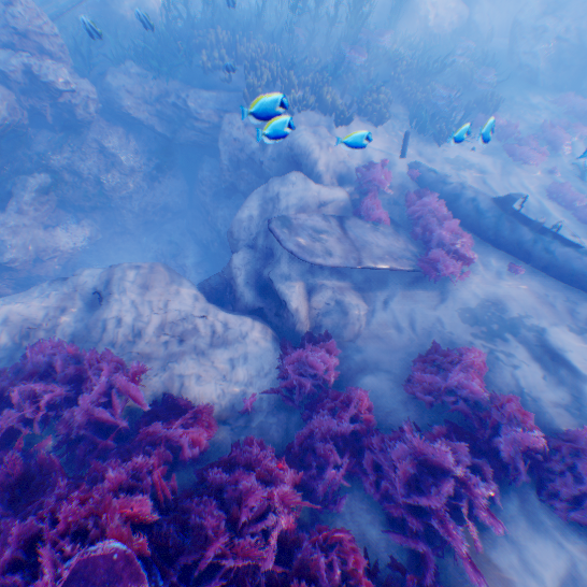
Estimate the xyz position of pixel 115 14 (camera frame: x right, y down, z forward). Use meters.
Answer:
(-7.35, -11.52, 13.53)

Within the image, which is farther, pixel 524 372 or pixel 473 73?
pixel 473 73

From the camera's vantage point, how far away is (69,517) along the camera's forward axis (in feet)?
10.9

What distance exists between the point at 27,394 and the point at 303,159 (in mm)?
8869

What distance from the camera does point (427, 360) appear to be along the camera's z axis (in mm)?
6630

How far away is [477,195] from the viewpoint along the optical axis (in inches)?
395

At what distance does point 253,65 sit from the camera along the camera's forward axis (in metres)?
12.3

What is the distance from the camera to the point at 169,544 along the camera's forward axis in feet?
12.3

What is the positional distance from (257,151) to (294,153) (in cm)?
155

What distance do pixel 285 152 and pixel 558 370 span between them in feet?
29.4

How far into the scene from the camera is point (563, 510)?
4.67 metres

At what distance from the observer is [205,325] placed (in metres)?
7.51

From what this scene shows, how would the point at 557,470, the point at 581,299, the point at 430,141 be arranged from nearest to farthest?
the point at 557,470
the point at 581,299
the point at 430,141

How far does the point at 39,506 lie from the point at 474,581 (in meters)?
4.91

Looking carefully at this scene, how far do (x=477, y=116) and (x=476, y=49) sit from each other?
20.9ft

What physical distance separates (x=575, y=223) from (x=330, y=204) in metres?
8.26

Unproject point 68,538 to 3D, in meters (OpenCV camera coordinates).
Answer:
(-2.10, 2.27, 3.19)

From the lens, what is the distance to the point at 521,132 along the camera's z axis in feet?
47.7

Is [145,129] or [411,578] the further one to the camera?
[145,129]

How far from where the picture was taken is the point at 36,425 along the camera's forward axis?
196 inches

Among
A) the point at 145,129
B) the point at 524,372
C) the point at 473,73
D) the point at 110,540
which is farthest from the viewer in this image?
the point at 473,73

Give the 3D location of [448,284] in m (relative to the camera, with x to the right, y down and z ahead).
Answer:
(3.68, -0.24, 8.35)

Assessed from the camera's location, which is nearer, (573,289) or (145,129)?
(573,289)
